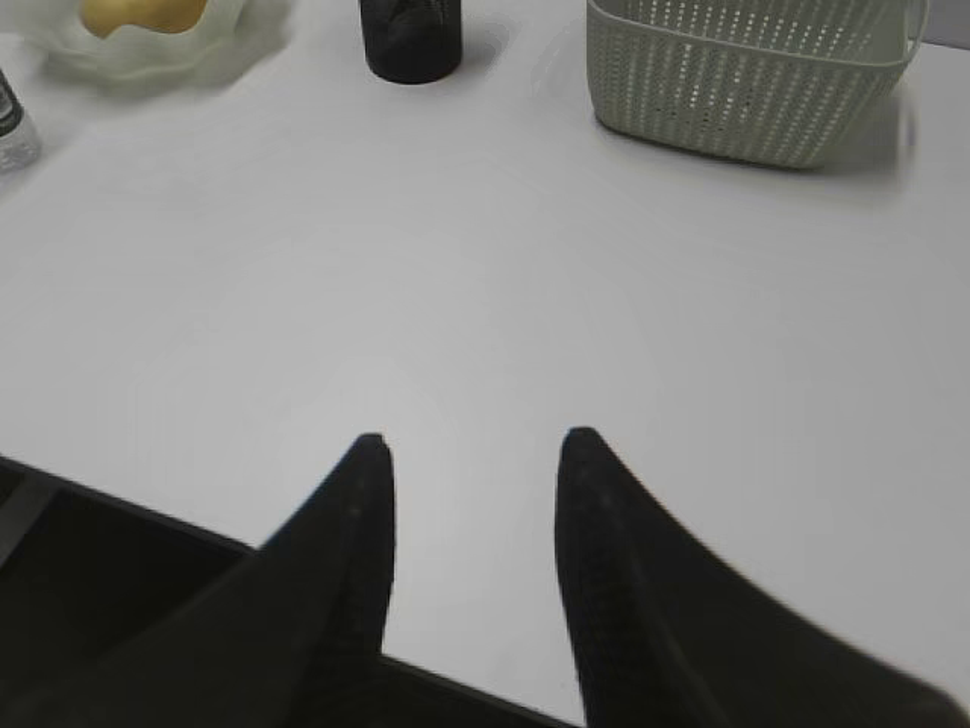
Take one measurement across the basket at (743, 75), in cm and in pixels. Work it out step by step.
Actual span: about 18.7 cm
Edges: (588, 84), (896, 84)
Span in the image = 896 - 588 = 308 px
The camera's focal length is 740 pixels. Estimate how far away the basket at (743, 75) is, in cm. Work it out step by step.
Distance = focal length * actual span / span in the image = 740 * 18.7 / 308 = 44.9 cm
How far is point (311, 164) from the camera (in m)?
0.513
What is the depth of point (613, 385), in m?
0.400
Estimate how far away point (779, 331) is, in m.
0.423
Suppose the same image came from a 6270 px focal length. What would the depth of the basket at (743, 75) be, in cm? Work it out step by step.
Distance = focal length * actual span / span in the image = 6270 * 18.7 / 308 = 380.7 cm
